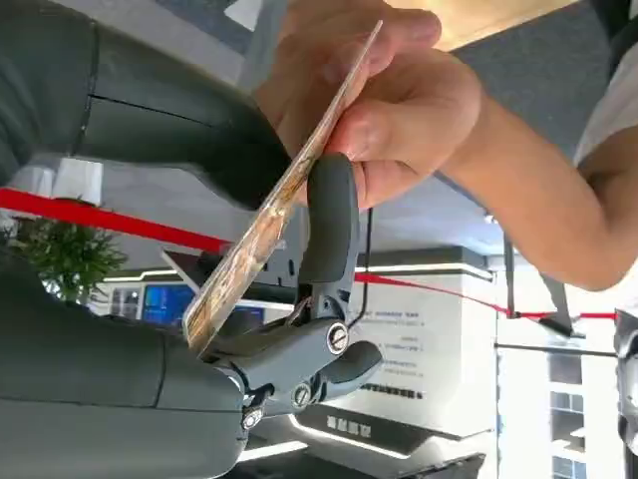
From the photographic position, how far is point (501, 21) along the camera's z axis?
0.44 m

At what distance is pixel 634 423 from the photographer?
1.34 metres

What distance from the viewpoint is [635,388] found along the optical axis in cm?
136.0

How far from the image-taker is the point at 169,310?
5923mm

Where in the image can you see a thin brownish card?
[277, 210]

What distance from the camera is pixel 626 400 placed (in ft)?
4.51
